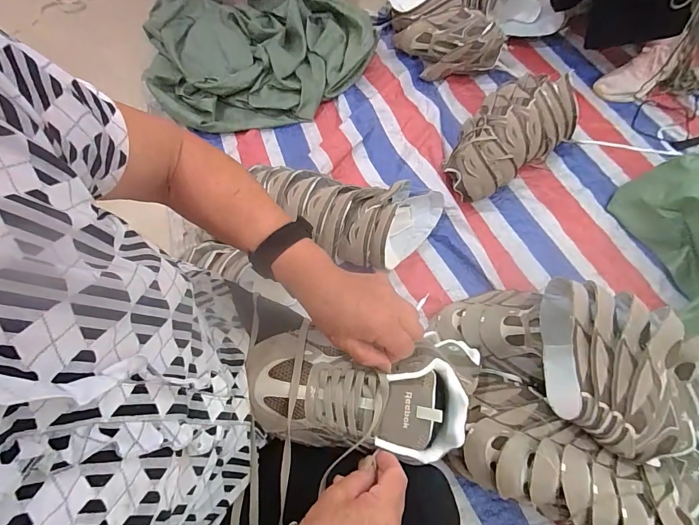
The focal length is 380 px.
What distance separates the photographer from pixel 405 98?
3.723 feet

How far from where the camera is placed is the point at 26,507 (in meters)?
0.176

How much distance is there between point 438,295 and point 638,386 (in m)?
0.391

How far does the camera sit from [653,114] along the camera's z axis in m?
1.128

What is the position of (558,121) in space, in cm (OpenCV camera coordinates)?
(50.1, -34.0, 94.4)

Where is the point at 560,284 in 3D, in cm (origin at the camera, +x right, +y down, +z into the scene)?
(33.9, 3.5, 63.2)

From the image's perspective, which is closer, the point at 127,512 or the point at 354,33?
the point at 127,512

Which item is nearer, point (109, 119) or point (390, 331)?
point (109, 119)

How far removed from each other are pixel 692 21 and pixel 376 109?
789 mm

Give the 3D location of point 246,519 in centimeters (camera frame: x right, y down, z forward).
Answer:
(-9.6, 23.7, 34.7)

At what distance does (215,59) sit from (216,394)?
104.3 cm

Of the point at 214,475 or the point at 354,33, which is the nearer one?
the point at 214,475

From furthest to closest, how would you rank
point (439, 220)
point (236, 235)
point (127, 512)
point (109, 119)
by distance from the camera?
point (439, 220)
point (236, 235)
point (109, 119)
point (127, 512)

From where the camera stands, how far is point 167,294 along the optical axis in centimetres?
26.8

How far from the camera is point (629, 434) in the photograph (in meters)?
0.579

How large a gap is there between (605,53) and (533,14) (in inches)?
9.61

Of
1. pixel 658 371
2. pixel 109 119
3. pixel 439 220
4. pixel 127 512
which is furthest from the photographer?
pixel 439 220

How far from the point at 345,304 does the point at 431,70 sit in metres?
1.035

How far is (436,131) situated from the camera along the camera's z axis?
103.0 cm

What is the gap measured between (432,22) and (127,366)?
1171 millimetres

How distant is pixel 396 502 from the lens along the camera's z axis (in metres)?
0.307

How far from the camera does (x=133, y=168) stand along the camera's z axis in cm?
32.7

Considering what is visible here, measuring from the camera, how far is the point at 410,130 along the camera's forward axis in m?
1.072
